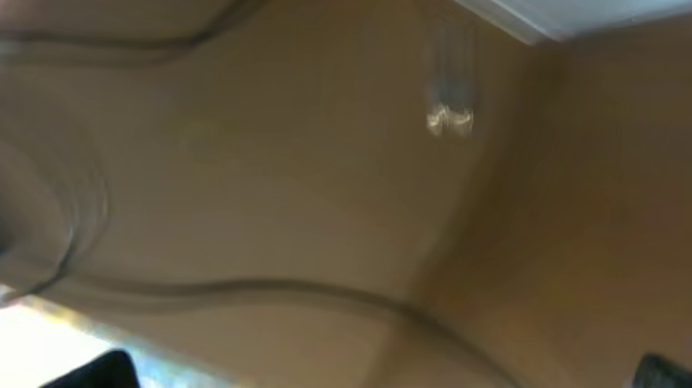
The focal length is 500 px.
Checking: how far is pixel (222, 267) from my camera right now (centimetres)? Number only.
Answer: 85.2
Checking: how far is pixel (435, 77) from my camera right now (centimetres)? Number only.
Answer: 86.6
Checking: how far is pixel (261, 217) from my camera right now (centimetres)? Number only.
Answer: 85.2
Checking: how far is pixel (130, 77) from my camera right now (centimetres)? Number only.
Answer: 78.8
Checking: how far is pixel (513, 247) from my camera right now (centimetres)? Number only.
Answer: 67.6
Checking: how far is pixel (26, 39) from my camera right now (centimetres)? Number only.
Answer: 76.1
